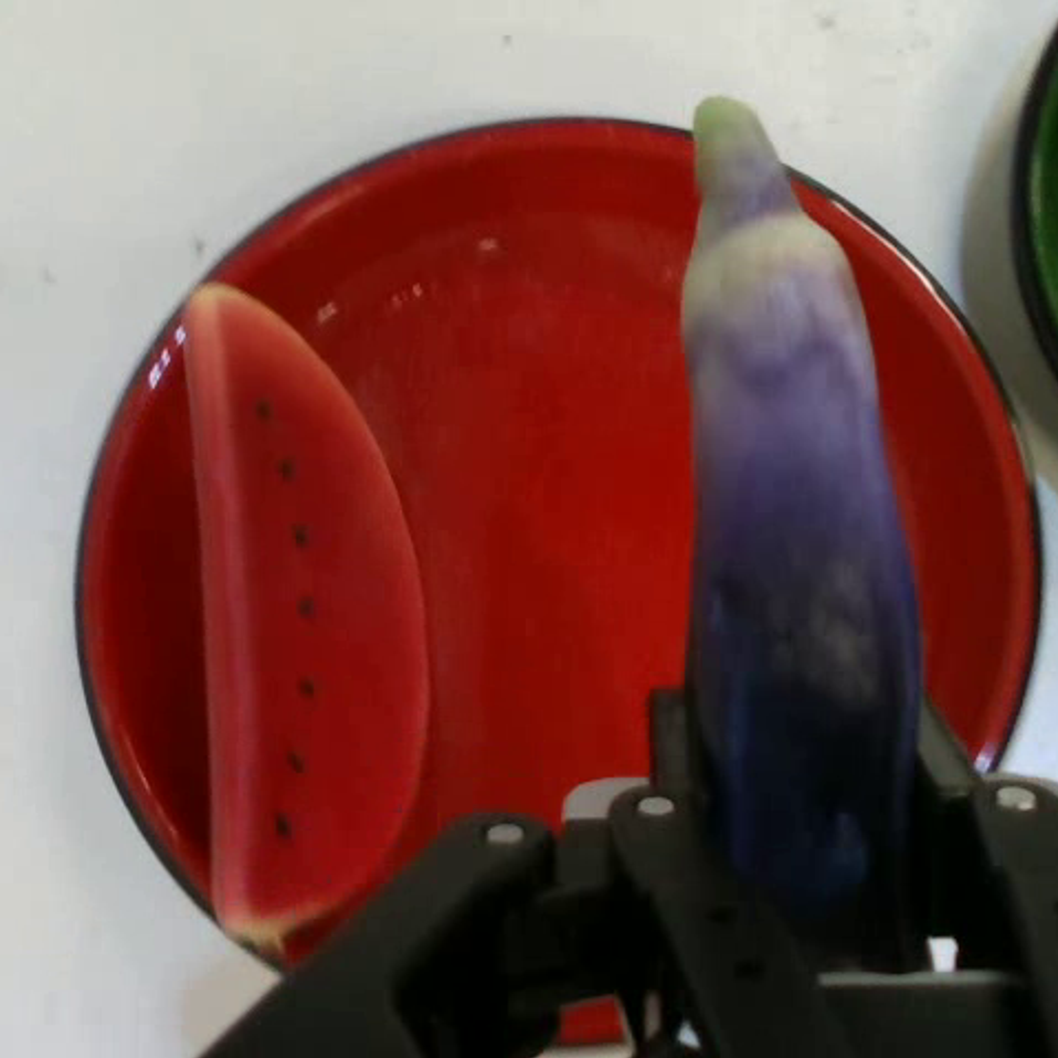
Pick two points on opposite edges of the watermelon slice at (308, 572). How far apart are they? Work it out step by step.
Real size ≈ 13.5 cm
Endpoints: (296, 334), (326, 912)
Apparent size = √((326 - 296)² + (912 - 334)²) = 579 px
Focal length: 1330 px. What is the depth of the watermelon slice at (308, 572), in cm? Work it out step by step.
Distance from the camera = focal length × real size / apparent size = 1330 × 13.5 / 579 = 31.0 cm
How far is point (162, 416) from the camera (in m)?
0.358
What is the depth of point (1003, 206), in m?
0.384
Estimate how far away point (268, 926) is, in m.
0.272
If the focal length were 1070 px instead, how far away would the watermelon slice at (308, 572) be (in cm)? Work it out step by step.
Distance from the camera = focal length × real size / apparent size = 1070 × 13.5 / 579 = 24.9 cm
